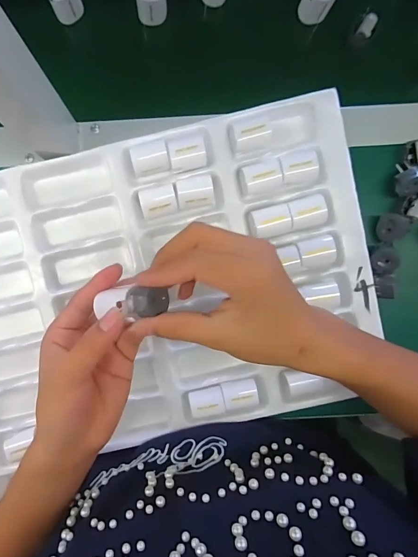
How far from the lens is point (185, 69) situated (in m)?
0.50

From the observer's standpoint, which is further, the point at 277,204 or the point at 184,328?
the point at 277,204

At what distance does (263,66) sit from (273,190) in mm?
221

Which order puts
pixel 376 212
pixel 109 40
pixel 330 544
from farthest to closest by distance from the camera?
pixel 109 40, pixel 376 212, pixel 330 544

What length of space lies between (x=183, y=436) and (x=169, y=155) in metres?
0.29

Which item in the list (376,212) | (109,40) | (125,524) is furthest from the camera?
(109,40)

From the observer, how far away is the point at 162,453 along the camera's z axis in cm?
34.4

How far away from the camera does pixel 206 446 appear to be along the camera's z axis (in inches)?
13.81

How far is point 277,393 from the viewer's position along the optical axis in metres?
0.39

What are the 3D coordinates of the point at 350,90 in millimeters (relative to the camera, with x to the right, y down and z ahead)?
(168, -227, 469)

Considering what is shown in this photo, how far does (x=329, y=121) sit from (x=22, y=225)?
1.084 feet

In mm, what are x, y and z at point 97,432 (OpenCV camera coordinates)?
(-93, 128, 277)

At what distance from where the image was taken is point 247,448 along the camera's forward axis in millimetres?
344

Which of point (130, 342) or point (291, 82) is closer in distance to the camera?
point (130, 342)

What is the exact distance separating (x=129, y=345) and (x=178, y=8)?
0.43 m

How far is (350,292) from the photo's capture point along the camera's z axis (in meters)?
0.39

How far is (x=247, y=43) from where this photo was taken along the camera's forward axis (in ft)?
1.59

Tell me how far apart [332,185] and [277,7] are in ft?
0.83

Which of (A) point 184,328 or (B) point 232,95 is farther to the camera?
(B) point 232,95

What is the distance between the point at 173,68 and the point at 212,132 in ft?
0.65

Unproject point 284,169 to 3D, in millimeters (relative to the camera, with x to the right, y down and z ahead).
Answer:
(72, -107, 370)

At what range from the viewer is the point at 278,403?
385 mm

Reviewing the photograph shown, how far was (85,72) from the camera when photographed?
48.4cm
